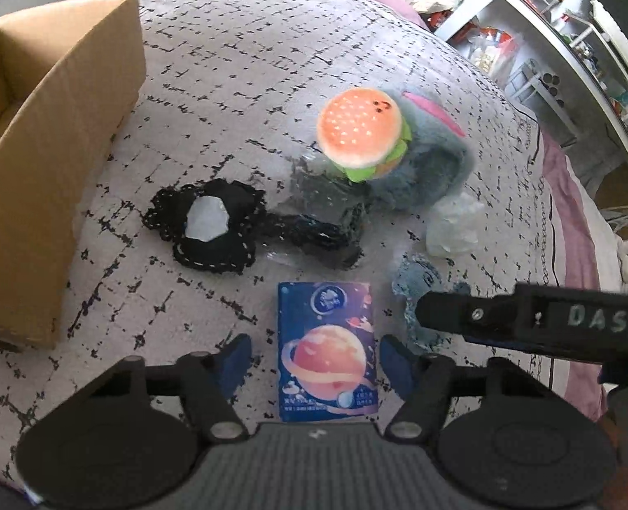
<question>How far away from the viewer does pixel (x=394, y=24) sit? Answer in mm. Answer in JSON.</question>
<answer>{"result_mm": 429}</answer>
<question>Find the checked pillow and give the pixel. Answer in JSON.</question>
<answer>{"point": null}</answer>
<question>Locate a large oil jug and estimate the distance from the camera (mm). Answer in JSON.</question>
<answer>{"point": null, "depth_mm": null}</answer>
